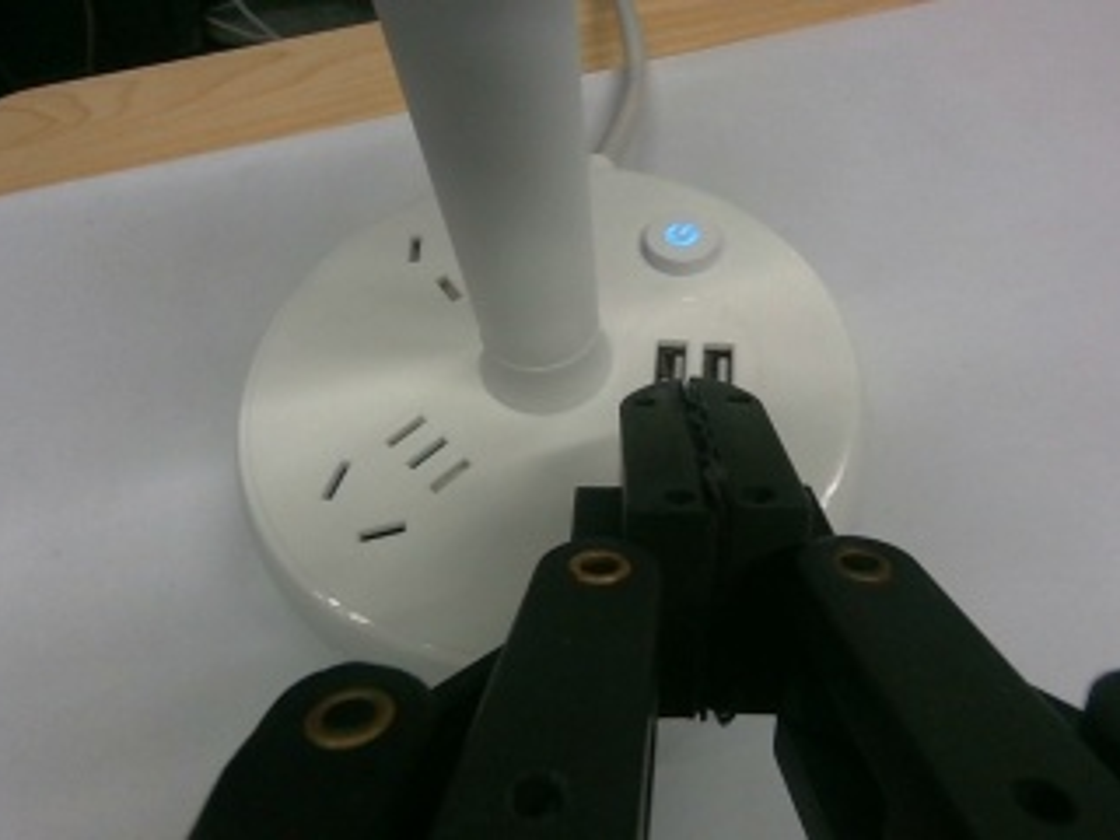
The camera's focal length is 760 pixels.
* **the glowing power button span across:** 16 millimeters.
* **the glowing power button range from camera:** 157 millimeters.
